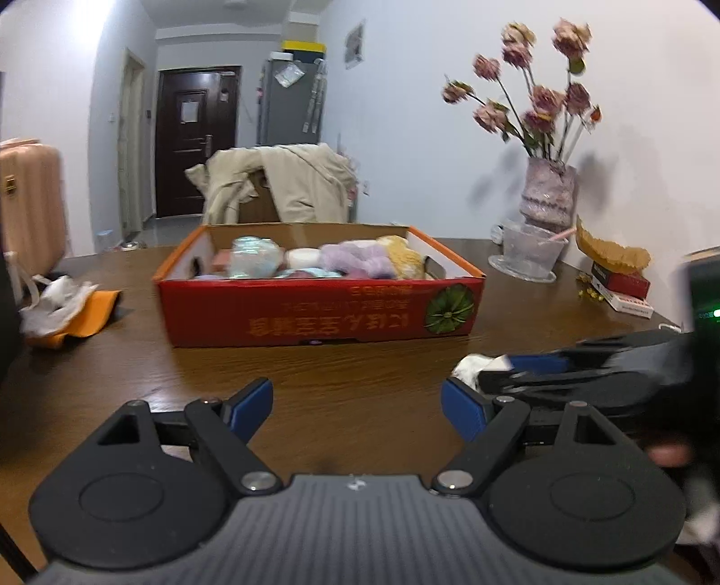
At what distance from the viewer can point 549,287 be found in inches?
21.77

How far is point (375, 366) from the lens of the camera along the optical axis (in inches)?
11.99

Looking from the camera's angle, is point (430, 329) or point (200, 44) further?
point (200, 44)

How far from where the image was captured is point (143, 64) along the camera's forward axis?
254.6 centimetres

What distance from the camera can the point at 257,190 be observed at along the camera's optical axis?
1.084 m

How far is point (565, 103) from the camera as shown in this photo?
20.17 inches

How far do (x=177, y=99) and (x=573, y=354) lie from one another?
194.92 inches

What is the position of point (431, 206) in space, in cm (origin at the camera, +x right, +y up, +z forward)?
(30.1, 39.0, 134.0)

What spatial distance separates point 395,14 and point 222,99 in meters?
3.296

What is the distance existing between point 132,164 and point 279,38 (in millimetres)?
2505

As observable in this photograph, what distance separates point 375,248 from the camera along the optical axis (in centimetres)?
45.0

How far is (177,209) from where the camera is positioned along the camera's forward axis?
4.058 metres

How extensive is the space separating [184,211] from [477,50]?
14.094 feet

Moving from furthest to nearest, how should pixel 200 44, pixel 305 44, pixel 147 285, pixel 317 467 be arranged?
pixel 200 44 > pixel 305 44 > pixel 147 285 > pixel 317 467

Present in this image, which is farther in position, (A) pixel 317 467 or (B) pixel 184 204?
(B) pixel 184 204

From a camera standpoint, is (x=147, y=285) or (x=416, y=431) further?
(x=147, y=285)

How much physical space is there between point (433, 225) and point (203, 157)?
3.901m

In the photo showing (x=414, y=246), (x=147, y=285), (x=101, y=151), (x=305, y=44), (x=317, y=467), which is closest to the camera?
(x=317, y=467)

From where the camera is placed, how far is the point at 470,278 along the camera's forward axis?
1.093 ft

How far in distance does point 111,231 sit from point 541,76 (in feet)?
10.840

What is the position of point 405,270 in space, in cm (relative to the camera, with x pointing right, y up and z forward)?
(6.1, 4.0, 44.3)

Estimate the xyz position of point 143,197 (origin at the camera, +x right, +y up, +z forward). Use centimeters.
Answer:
(-272.6, 129.9, 346.8)

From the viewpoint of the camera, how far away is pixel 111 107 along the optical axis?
202.5 cm
